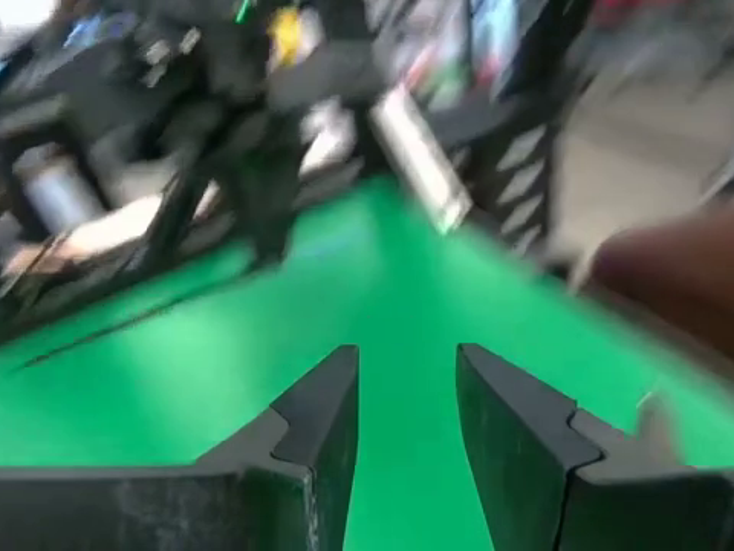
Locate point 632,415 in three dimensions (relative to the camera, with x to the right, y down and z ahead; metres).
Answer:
(0.134, 0.071, 0.246)

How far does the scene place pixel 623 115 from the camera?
2.589 meters

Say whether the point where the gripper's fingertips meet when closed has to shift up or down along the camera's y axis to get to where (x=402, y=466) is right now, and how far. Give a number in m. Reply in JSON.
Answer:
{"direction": "down", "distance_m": 0.076}

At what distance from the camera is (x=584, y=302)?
1.036ft

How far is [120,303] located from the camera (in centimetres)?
41.3

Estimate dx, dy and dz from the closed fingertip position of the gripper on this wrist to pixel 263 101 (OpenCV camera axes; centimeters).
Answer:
(-6.2, -10.6, 13.8)

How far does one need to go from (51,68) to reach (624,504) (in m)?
0.266

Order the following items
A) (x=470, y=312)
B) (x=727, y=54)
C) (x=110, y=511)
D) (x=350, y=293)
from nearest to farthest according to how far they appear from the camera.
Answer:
(x=110, y=511), (x=470, y=312), (x=350, y=293), (x=727, y=54)

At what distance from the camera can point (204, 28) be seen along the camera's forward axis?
0.785ft

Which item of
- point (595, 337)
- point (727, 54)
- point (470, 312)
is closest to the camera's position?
point (595, 337)

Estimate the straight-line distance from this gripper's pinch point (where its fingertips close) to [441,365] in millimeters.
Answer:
194

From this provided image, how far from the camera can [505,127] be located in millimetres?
543

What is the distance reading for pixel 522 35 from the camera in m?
0.547

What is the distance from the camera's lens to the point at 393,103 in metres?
0.453

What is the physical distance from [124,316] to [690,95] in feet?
10.210

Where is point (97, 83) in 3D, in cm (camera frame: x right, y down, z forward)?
(-11.7, -8.3, 21.5)

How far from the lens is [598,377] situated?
0.881 ft

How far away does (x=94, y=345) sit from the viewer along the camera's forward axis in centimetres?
37.5

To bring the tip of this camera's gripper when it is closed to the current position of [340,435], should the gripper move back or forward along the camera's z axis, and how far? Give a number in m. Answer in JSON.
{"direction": "back", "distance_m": 0.037}

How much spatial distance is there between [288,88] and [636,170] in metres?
2.294

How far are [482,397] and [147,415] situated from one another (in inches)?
10.78

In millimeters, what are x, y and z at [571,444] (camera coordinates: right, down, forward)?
(26, 22, 63)

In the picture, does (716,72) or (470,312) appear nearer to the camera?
(470,312)

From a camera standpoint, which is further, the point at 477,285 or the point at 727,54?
the point at 727,54

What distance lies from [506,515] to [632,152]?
256.1 cm

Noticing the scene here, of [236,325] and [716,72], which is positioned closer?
[236,325]

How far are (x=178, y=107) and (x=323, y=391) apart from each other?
0.226 m
